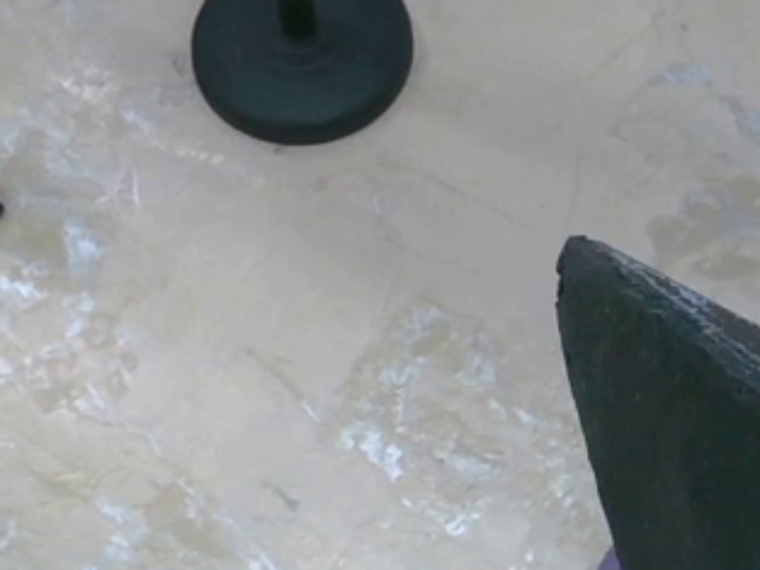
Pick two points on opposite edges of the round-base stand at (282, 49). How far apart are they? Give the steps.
True size ≈ 10.8 cm
Endpoints: (192, 62), (411, 33)
Size in pixels = √((411 - 192)² + (62 - 33)²) = 221 px
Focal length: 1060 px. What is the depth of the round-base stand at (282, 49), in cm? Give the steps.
Depth = focal length × true size / size in pixels = 1060 × 10.8 / 221 = 51.8 cm
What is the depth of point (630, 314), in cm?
12.3
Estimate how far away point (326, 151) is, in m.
0.503
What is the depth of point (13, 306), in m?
0.483
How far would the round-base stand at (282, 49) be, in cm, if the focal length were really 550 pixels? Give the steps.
Depth = focal length × true size / size in pixels = 550 × 10.8 / 221 = 26.9 cm
